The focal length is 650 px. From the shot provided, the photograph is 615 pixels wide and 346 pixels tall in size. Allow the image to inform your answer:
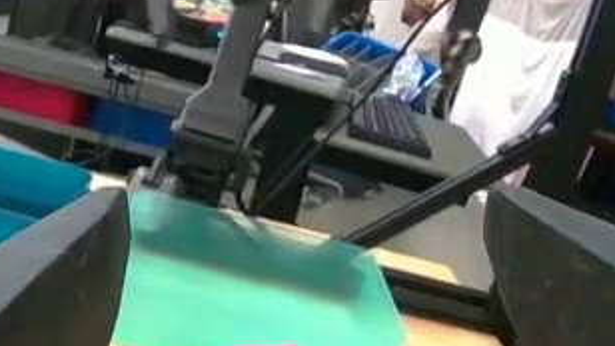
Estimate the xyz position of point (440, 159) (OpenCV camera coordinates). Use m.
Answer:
(0.250, -0.030, 1.276)

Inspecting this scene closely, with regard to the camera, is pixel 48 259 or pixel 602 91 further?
pixel 602 91

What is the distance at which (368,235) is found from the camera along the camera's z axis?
0.726m

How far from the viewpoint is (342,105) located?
1.249 meters

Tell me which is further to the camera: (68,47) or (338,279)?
(68,47)

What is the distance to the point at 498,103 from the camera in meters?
4.859

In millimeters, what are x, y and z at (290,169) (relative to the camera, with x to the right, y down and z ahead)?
(-34, -9, 1213)

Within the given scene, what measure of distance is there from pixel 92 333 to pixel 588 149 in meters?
0.679

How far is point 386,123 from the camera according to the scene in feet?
4.413

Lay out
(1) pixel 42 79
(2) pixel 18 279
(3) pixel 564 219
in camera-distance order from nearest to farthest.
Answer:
(2) pixel 18 279 < (3) pixel 564 219 < (1) pixel 42 79

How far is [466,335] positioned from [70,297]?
0.708m

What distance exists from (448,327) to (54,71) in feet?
6.175

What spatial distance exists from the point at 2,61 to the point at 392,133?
1574 millimetres

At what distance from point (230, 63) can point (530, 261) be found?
0.605m

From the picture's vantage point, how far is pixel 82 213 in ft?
0.296

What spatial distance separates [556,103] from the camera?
69.1cm

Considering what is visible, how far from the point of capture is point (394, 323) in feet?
1.840

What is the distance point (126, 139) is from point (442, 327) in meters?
1.866

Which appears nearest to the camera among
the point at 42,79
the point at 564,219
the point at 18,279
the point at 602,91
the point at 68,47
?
the point at 18,279

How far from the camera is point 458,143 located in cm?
148.2

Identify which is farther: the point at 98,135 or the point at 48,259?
the point at 98,135

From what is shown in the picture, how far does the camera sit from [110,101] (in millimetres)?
2315

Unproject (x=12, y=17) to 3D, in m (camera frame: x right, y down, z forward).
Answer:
(-1.224, -0.645, 2.534)
